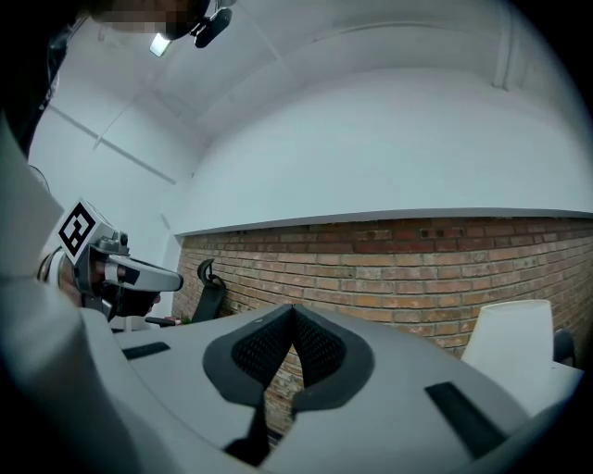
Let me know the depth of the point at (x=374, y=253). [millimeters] 586
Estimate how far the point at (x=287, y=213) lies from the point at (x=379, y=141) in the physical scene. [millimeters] 618
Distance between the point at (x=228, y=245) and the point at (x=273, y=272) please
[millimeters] 521
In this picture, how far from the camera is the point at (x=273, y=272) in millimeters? 802
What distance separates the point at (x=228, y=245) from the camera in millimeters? 1082
